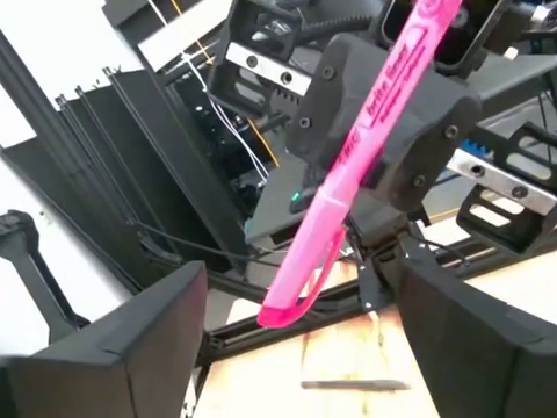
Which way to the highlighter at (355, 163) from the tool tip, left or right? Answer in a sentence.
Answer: With respect to the fingers, the highlighter at (355, 163) is located on the right.
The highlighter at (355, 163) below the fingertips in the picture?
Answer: No.
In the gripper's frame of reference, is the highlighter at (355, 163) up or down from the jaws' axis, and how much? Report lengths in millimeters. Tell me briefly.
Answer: It's 30 millimeters up.
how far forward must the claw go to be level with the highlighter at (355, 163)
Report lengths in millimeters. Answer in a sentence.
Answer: In the pointing direction, the distance still to close between the jaws and the highlighter at (355, 163) is 11 millimeters.
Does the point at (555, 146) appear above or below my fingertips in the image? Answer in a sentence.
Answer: In the image, the point at (555, 146) is above the fingertips.
